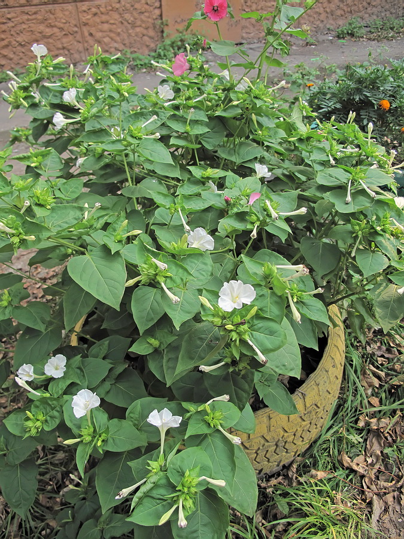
Which of the two, the elongated flower tube at (163, 423) or the tire planter, is further from the camera?
The tire planter
Please compare pixel (32, 341) and pixel (203, 438) and say which is nearer to the camera.
Pixel (203, 438)
How far does the camera sit from the white flower petal at (235, 295)?
About 56.4 centimetres
From the camera's point of view, which is nearer: pixel (231, 397) or pixel (366, 377)?
Pixel (231, 397)
Roughly how far is the elongated flower tube at (163, 423) from the white flower petal at (235, 295) in the actual scene?
About 14.8 centimetres
